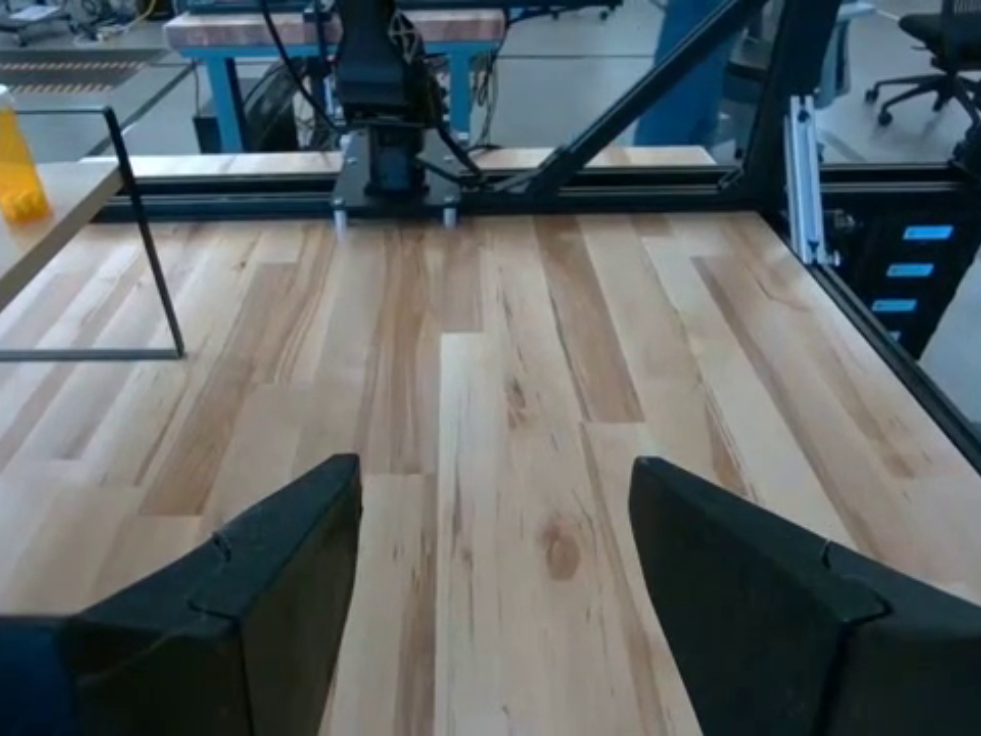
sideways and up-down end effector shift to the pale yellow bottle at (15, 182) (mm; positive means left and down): [+232, -32]
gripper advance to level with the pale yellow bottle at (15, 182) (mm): 250
